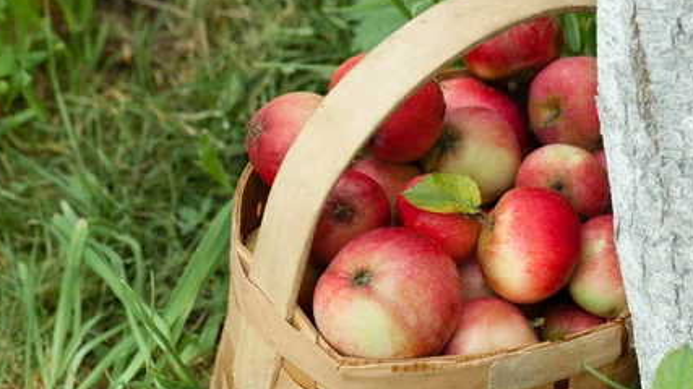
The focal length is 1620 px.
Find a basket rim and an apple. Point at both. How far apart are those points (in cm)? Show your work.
Basket rim: at (396, 363), depth: about 77.3 cm
Apple: at (388, 295), depth: about 80.9 cm
Gap in the image plane: about 3.3 cm
Depth gap = 80.9 - 77.3 = 3.6 cm
Distance = sqrt(gap in the image plane^2 + depth gap^2) = sqrt(3.3^2 + 3.6^2) = 4.9 cm
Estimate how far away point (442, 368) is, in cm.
77.3
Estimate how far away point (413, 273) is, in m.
0.816
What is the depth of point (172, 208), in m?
1.113
